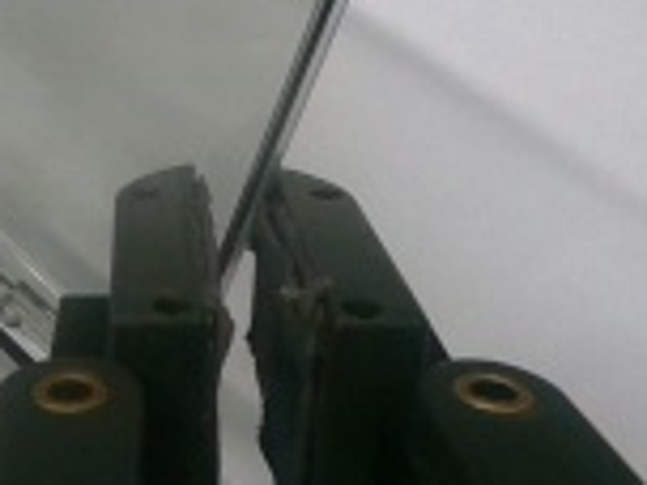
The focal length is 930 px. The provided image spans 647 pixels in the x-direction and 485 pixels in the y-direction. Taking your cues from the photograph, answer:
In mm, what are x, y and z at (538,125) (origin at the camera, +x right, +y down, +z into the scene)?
(46, -26, 220)

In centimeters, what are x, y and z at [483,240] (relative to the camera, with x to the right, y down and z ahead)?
(3.2, -0.1, 20.3)

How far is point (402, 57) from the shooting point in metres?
0.225

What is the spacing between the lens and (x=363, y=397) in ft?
0.259

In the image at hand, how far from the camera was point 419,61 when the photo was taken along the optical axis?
0.739 ft

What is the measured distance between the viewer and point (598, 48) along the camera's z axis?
233 mm

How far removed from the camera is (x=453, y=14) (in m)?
0.234

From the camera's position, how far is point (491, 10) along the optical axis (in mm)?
236

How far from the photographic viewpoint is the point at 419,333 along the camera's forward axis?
0.079 metres

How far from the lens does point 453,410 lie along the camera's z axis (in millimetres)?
73

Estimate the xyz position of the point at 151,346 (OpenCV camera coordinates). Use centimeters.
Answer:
(-1.4, 0.9, 7.6)

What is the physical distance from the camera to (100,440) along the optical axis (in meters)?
0.064

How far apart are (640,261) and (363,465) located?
0.139m
